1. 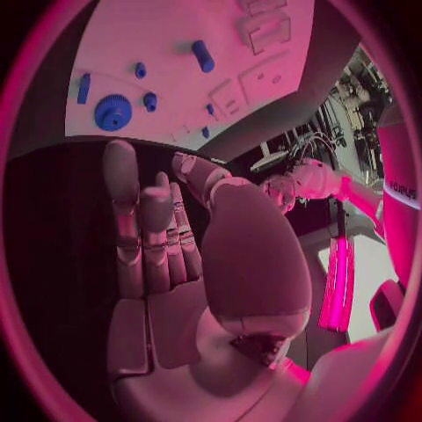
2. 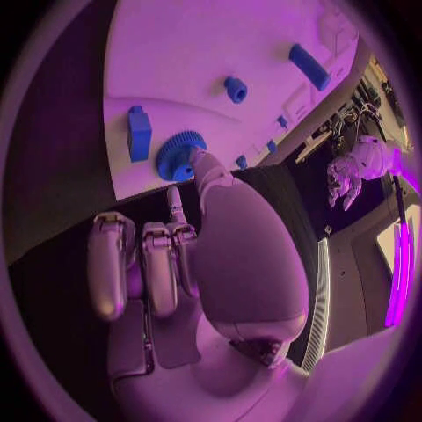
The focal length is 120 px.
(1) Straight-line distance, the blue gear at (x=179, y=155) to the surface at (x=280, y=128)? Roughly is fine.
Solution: 24 cm
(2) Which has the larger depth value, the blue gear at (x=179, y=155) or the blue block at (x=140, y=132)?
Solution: the blue gear
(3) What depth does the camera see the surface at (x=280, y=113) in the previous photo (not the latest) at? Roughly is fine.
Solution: 34 cm
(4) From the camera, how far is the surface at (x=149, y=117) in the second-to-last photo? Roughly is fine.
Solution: 18 cm
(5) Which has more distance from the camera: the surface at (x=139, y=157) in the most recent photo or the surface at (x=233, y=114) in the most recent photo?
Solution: the surface at (x=233, y=114) in the most recent photo
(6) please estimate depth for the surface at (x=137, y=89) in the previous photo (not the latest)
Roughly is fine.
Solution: 12 cm
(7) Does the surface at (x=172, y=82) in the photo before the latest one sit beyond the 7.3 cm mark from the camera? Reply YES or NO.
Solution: YES
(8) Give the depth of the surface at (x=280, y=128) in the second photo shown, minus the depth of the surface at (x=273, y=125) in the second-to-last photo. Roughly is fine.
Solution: -22 cm
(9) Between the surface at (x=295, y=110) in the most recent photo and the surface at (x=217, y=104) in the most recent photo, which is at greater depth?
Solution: the surface at (x=295, y=110) in the most recent photo
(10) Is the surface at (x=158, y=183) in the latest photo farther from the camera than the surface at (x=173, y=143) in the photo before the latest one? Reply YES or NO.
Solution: NO
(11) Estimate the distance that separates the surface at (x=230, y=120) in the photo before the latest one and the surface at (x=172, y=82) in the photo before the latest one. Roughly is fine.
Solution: 22 cm
